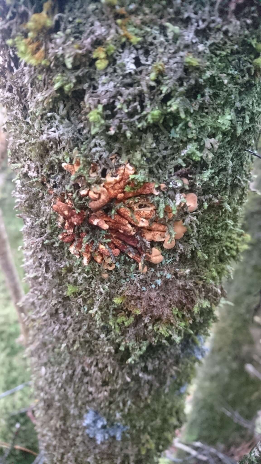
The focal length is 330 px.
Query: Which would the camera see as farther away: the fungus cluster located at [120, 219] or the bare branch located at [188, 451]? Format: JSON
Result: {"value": "bare branch"}
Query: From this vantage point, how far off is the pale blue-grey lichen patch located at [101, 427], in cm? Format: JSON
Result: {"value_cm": 24.9}
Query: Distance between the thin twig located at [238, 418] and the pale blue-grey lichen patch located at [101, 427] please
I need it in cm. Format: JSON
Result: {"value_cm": 31.0}
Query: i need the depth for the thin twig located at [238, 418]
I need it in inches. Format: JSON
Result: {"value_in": 18.7}
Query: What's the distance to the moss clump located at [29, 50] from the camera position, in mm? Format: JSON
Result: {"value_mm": 168}
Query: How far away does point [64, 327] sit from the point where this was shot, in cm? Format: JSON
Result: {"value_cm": 22.7}
